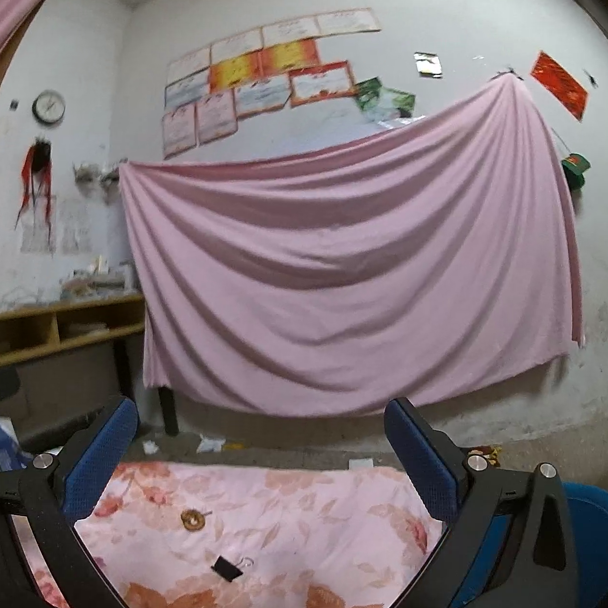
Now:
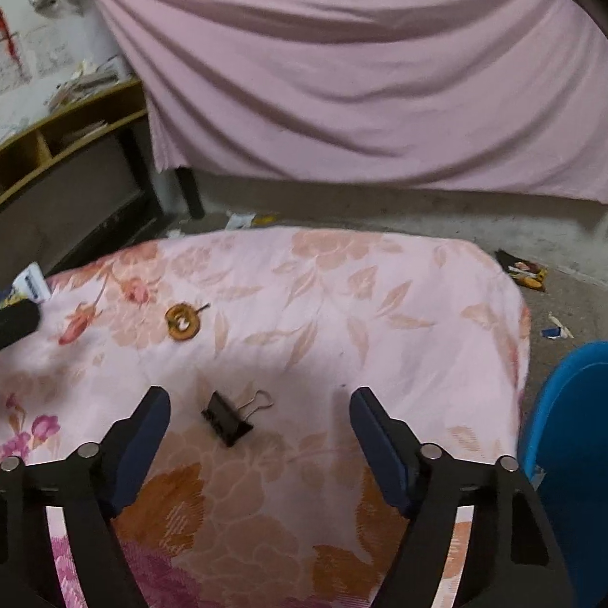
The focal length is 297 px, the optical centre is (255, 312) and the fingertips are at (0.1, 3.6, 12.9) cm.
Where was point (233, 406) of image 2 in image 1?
[231, 563]
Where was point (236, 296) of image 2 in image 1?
[229, 508]
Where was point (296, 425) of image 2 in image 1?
[268, 572]
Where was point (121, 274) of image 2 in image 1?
[142, 481]
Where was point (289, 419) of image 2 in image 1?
[264, 570]
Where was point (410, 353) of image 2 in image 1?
[333, 535]
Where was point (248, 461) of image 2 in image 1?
[241, 588]
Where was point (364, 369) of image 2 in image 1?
[306, 545]
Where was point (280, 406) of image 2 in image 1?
[258, 564]
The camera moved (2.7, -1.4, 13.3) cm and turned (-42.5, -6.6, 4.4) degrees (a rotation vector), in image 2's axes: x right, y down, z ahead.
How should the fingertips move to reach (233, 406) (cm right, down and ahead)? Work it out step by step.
In image 1: (231, 563)
Lens distortion: too large to triangulate
Depth by eye ≈ 14.6 cm
Right of the camera ≈ -1.1 cm
Down from the camera ≈ 4.8 cm
From the fingertips = (right, down, depth) - fingertips = (-1.1, 4.8, 14.6) - (0.1, 3.6, 12.9) = (-1.2, 1.2, 1.7) cm
Between the fingers? maybe
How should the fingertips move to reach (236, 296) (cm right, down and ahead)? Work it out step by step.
In image 1: (229, 508)
Lens distortion: too large to triangulate
Depth by eye ≈ 19.1 cm
Right of the camera = (x - centre x) × depth / focal length = (236 - 255) × 19.1 / 297 = -1.2 cm
Down from the camera = (y - centre y) × depth / focal length = (296 - 312) × 19.1 / 297 = -1.0 cm
From the fingertips = (right, down, depth) - fingertips = (-1.2, -1.0, 19.1) - (0.1, 3.6, 12.9) = (-1.3, -4.6, 6.2) cm
Between the fingers? no
